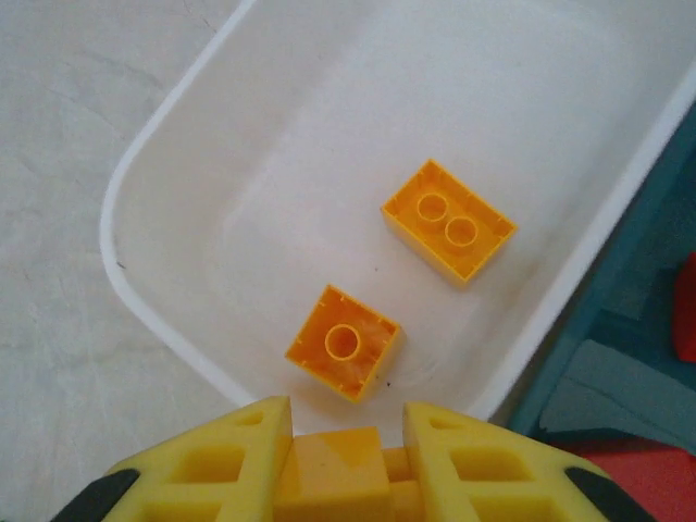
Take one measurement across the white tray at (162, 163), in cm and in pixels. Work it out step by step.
Real size ~ 17.8 cm
Opposite edges: (99, 222), (617, 222)
Apparent size = 617 - 99 = 518 px
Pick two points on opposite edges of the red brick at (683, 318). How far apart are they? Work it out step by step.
Real size ~ 3.8 cm
Opposite edges: (683, 265), (683, 360)
Apparent size = 360 - 265 = 95 px
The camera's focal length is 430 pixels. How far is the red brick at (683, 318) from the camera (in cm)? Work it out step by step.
Depth = focal length * real size / apparent size = 430 * 3.8 / 95 = 17.2 cm
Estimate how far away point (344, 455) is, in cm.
7.5
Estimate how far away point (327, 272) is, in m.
0.205
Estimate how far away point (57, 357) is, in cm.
22.7
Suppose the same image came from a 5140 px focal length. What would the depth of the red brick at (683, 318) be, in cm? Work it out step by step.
Depth = focal length * real size / apparent size = 5140 * 3.8 / 95 = 205.6 cm
